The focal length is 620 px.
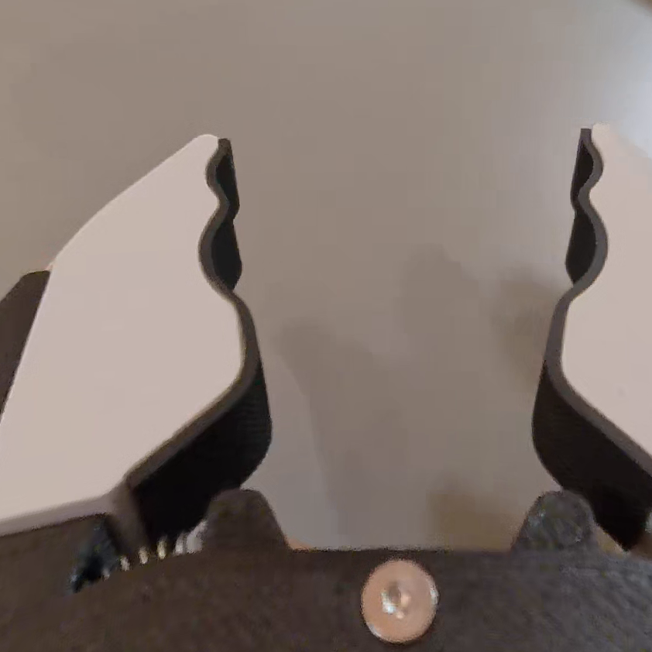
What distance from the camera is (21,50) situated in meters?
0.252

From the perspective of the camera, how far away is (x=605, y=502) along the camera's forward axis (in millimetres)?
72

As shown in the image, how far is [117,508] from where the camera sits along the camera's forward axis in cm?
7.0

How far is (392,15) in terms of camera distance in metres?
0.265

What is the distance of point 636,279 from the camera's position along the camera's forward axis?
8.1cm

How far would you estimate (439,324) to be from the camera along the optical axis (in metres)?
0.201

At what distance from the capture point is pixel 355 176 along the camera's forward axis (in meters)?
0.225

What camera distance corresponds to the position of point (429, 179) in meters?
0.225

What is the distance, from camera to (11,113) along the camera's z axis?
0.779 feet
